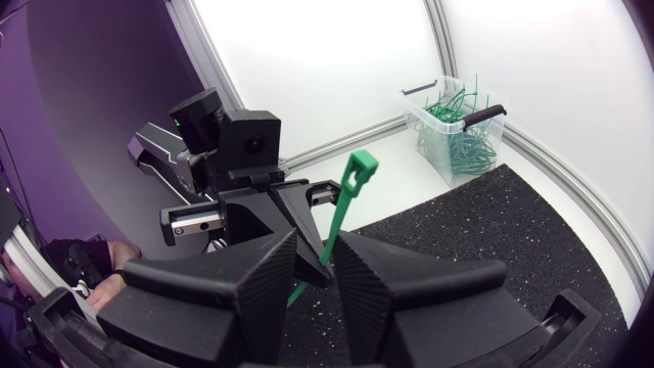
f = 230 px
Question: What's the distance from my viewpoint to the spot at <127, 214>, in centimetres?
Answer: roughly 104 centimetres

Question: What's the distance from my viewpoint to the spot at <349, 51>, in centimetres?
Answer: roughly 64 centimetres

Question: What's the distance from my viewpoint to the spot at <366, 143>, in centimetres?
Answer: roughly 76 centimetres

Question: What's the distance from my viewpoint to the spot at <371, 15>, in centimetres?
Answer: roughly 58 centimetres

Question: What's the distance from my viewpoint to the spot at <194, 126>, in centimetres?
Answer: roughly 20 centimetres

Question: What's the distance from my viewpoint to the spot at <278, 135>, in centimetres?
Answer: roughly 19 centimetres

